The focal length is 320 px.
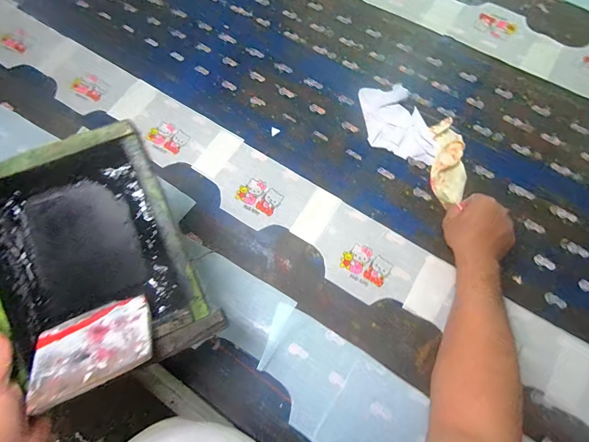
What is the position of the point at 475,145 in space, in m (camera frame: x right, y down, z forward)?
(0.350, -0.147, 0.626)

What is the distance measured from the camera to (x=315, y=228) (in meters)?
0.591

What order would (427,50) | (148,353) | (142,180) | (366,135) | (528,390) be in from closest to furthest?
(148,353), (142,180), (528,390), (366,135), (427,50)

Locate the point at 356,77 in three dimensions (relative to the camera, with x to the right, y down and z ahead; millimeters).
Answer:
(131, -305, 689)

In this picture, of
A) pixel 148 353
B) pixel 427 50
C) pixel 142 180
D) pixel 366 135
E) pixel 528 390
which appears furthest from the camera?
pixel 427 50

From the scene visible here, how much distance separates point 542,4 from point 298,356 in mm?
929

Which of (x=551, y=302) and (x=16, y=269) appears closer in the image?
(x=16, y=269)

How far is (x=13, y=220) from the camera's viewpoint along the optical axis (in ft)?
1.342

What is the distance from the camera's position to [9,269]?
0.405 metres

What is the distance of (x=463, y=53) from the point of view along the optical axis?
693 mm

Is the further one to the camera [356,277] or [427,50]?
[427,50]

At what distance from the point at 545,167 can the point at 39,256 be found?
32.73 inches

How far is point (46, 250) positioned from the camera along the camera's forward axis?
418 mm

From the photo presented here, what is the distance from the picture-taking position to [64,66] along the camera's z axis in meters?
0.727

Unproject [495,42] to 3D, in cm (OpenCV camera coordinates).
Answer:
(42.5, -37.7, 68.3)

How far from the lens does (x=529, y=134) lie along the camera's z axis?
0.628m

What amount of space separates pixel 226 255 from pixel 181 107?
13.43 inches

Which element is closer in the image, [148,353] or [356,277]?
[148,353]

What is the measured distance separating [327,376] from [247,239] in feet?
0.873

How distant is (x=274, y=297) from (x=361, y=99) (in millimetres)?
432

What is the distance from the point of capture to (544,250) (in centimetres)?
55.7

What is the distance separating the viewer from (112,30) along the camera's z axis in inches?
29.62

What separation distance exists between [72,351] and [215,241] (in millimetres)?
273
